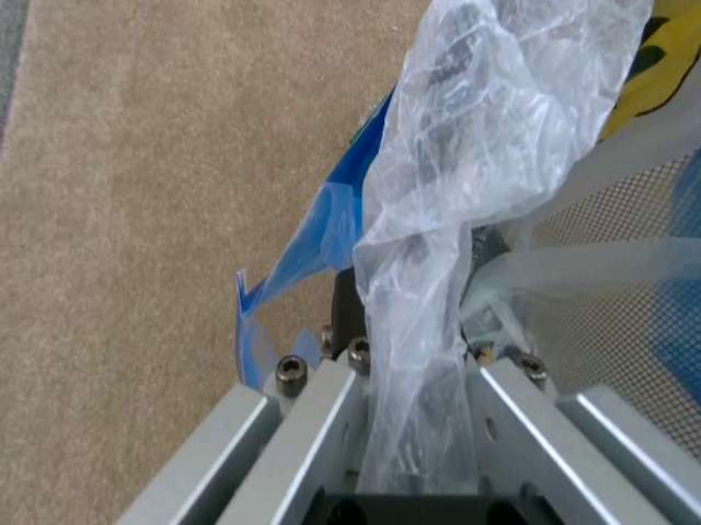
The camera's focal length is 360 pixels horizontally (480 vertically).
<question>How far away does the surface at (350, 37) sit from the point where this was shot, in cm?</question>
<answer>Somewhere near 53.2 cm.</answer>
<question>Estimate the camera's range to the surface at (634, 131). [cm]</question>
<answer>I'd estimate 17.7 cm.</answer>
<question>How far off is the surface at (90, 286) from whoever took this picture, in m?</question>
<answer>It's 0.366 m away.</answer>
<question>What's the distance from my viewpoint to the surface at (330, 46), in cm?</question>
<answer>Maybe 52.0 cm.</answer>
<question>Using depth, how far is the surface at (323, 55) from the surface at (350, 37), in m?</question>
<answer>Straight line: 0.052 m.</answer>
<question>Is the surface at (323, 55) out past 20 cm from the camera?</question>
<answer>Yes.</answer>
